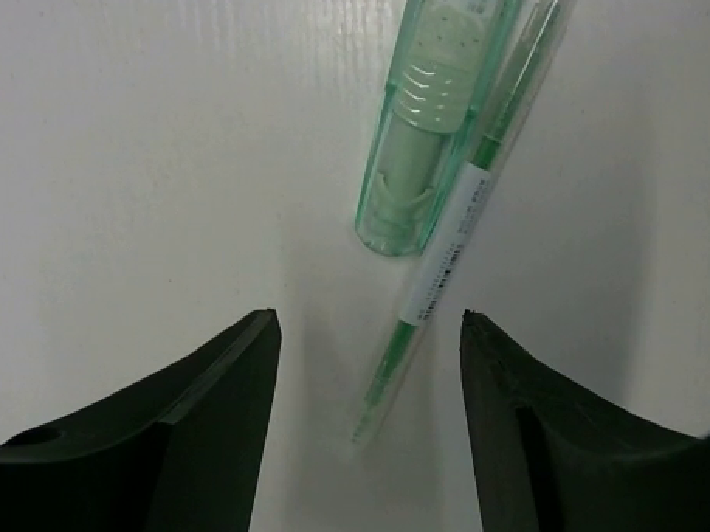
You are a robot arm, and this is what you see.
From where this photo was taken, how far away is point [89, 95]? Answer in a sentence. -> Relative to the camera, point [89, 95] sits at a depth of 175 mm.
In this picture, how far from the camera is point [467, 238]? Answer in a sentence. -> The camera is separated from point [467, 238] by 170 mm.
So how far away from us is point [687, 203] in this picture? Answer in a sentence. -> The range from the camera to point [687, 203] is 161 mm.
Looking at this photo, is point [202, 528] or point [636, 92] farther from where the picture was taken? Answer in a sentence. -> Out of point [202, 528] and point [636, 92], the one further from the camera is point [636, 92].
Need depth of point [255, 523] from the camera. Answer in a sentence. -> Measured from the camera, point [255, 523] is 212 mm away.
